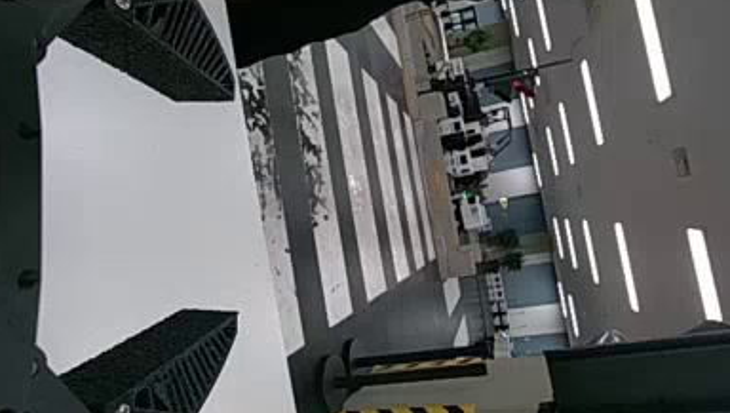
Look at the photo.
Input: Depth of point 295,204 from the viewer? A rough figure will do. Tell me briefly.
Output: About 2.4m.
Input: Which one is closer up, point 398,12 or point 369,120? Tell me briefly.
Output: Closer: point 369,120
Input: Quick one: depth of point 345,294? A rough figure will do. Tell me briefly.
Output: About 2.8m.
Input: the depth at point 635,273? A rough figure will do. Tell me briefly.
Output: Close to 5.3m.
Input: Depth of point 392,252 from the viewer? A rough figure will do. Tell me briefly.
Output: I'd estimate 4.1m.
Input: Depth to point 548,275, please. A rough figure will do. Tell me briefly.
Output: Close to 13.7m.
